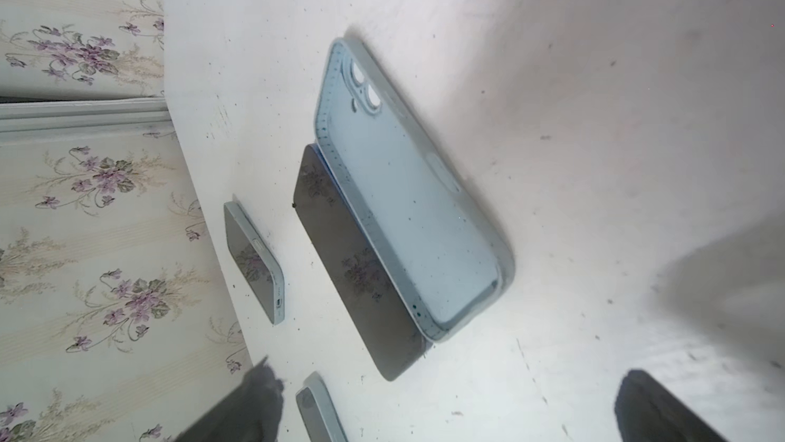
Query: does the gripper need to shift left to line up with the phone at [254, 259]
Return a boolean.
Result: true
Query: Looking down the gripper's axis, how far ahead of the tips is the phone at [254, 259]? (Unit: cm)
Result: 25.5 cm
